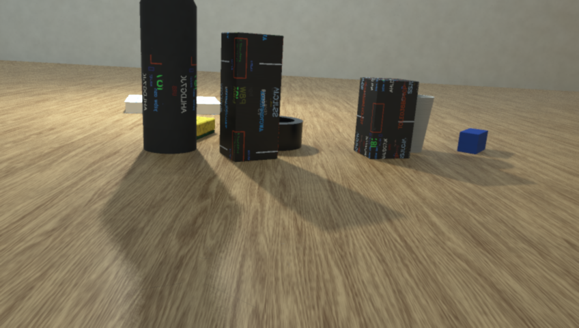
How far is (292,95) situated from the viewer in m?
1.790

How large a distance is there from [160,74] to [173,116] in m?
0.068

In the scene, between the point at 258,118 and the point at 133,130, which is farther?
the point at 133,130

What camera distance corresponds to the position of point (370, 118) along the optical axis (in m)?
0.752

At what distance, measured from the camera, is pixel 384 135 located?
2.466 feet

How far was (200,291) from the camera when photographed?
12.54 inches

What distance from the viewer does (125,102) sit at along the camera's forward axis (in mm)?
1092

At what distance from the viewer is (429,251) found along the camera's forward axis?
0.407 meters

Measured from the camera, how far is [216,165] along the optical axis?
659 millimetres

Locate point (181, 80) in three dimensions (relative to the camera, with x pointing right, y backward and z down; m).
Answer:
(-0.171, -0.693, -0.131)

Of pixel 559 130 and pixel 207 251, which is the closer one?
pixel 207 251

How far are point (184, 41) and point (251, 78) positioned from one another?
12.4 centimetres

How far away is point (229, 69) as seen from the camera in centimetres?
67.6

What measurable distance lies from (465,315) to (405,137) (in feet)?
1.605

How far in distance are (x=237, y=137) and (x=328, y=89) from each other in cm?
158.6

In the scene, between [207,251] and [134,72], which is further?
[134,72]

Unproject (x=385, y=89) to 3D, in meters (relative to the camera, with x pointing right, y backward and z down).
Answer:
(0.159, -0.730, -0.124)

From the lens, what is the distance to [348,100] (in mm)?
1726

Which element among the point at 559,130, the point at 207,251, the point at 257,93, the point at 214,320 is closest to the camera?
the point at 214,320

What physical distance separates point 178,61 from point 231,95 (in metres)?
0.100

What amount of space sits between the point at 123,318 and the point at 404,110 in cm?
59.0

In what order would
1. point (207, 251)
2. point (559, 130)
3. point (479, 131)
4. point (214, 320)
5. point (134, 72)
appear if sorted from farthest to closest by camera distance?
1. point (134, 72)
2. point (559, 130)
3. point (479, 131)
4. point (207, 251)
5. point (214, 320)

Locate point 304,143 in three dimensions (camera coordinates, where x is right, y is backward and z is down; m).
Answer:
(0.028, -0.853, -0.039)
